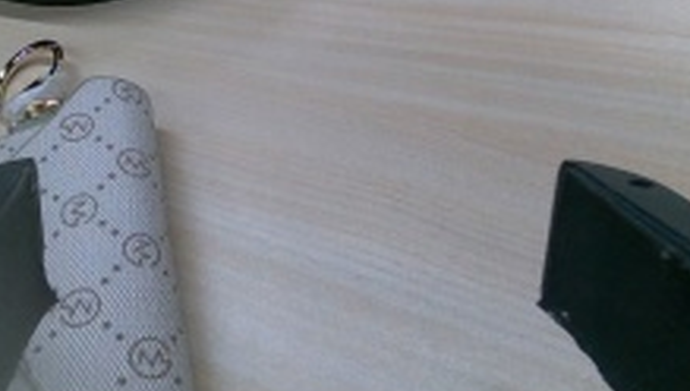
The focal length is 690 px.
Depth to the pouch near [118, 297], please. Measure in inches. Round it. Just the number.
5
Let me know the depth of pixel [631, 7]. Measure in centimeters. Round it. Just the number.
19
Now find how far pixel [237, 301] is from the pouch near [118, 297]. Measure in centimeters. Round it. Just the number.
3
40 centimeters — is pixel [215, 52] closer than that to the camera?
yes
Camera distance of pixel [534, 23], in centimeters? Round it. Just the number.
19
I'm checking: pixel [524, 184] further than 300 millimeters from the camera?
no
